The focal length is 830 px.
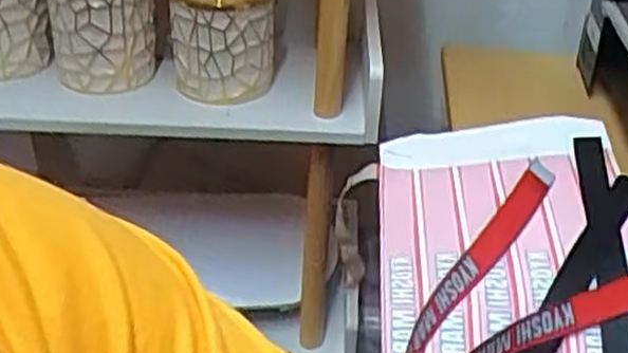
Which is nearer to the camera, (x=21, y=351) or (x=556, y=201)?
(x=21, y=351)

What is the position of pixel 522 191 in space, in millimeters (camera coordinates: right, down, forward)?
(178, 13, 700)

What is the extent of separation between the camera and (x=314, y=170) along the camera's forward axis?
0.888 meters

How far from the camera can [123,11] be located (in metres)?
0.867

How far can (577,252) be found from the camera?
0.630 m

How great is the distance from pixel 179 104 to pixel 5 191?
2.201 feet

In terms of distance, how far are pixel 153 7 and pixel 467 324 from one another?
0.502 m

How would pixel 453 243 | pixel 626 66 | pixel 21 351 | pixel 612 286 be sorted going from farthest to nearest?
pixel 626 66
pixel 453 243
pixel 612 286
pixel 21 351

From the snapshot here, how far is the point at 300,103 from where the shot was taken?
35.19 inches

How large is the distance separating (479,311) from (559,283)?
62mm

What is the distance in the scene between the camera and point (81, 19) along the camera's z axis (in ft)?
2.841

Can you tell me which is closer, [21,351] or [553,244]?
[21,351]

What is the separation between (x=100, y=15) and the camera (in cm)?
86.5

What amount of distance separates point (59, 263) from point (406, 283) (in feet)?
1.402

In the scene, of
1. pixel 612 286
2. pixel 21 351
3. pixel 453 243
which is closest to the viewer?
pixel 21 351

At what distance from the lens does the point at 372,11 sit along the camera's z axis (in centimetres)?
95.8

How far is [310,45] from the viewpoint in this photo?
3.420 feet

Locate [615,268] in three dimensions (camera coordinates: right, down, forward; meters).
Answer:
(0.231, 0.071, 0.629)

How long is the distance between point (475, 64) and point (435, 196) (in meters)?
0.347

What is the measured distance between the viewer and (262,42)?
0.882m

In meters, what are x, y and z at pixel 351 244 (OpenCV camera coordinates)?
(0.037, 0.064, 0.801)

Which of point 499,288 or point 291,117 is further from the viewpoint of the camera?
point 291,117

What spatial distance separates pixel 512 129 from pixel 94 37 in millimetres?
434
